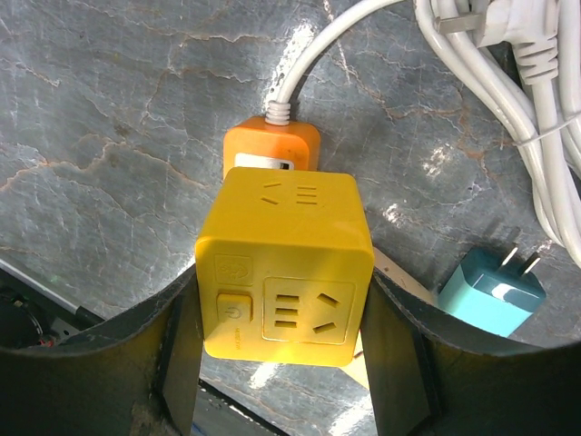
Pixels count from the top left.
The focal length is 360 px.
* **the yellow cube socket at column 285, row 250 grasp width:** 58 millimetres
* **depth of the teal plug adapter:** 197 millimetres
